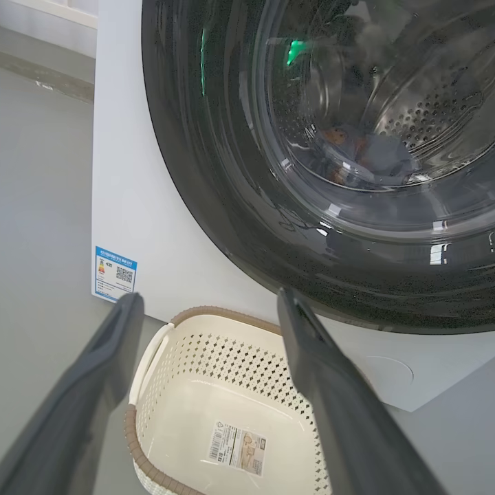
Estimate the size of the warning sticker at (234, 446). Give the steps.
Actual size ≈ 7.5 cm
Edges: (211, 439), (263, 456)
Apparent size = √((263 - 211)² + (456 - 439)²) = 55 px
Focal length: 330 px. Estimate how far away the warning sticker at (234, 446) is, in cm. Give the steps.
Depth = focal length · actual size / apparent size = 330 · 7.5 / 55 = 45.0 cm
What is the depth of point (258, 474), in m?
0.44
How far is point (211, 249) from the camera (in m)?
0.43
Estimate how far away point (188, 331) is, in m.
0.46
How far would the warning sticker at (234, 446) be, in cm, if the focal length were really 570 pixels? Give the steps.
Depth = focal length · actual size / apparent size = 570 · 7.5 / 55 = 77.7 cm
